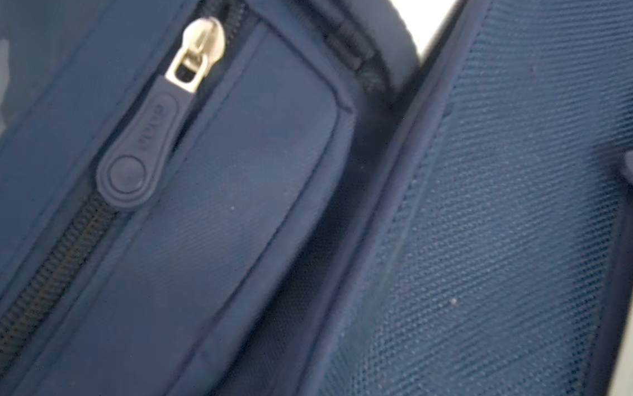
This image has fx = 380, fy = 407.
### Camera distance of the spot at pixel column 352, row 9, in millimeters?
The camera is 113 millimeters from the spot at pixel column 352, row 9.

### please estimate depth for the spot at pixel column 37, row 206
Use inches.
Around 3.4 inches.

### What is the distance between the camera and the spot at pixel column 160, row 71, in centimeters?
Depth: 9.6 centimeters.

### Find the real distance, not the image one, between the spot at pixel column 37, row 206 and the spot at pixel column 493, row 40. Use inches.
They're about 5.5 inches apart.

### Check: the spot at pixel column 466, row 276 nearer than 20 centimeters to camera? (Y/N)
Y

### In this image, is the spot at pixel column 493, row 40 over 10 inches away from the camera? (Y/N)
N

